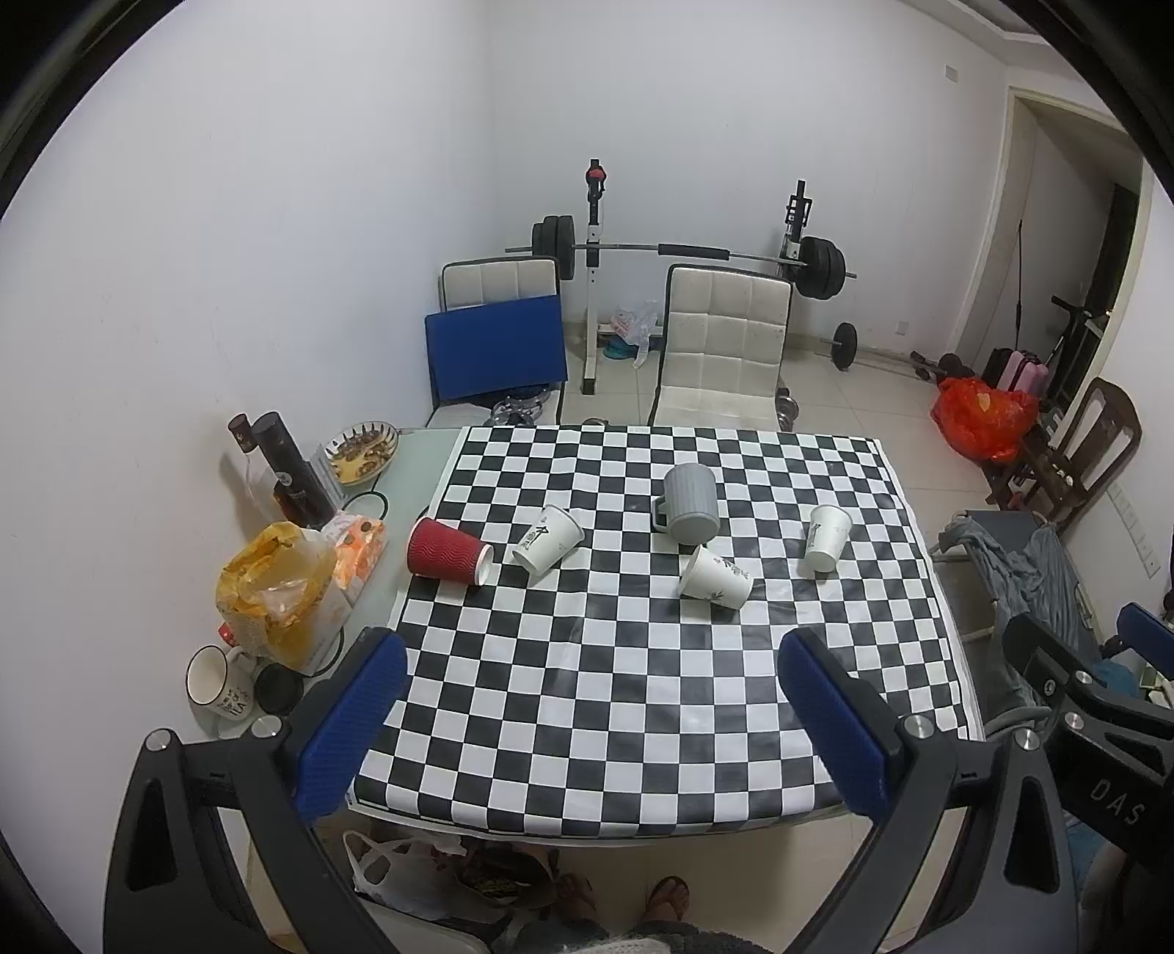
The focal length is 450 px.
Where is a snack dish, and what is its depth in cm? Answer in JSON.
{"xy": [362, 451], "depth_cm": 83.3}
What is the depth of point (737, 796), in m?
0.44
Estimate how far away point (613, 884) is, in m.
0.85
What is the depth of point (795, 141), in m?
1.58
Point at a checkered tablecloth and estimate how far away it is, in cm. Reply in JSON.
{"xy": [588, 662], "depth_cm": 56.9}
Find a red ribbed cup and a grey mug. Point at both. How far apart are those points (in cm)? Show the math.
Red ribbed cup: pixel (449, 552), depth ≈ 60.7 cm
Grey mug: pixel (690, 504), depth ≈ 64.9 cm
Offset across the image ≈ 35.0 cm
Depth offset = 64.9 - 60.7 = 4.2 cm
Straight-line distance = sqrt(offset across the image^2 + depth offset^2) = sqrt(35.0^2 + 4.2^2) = 35.3 cm
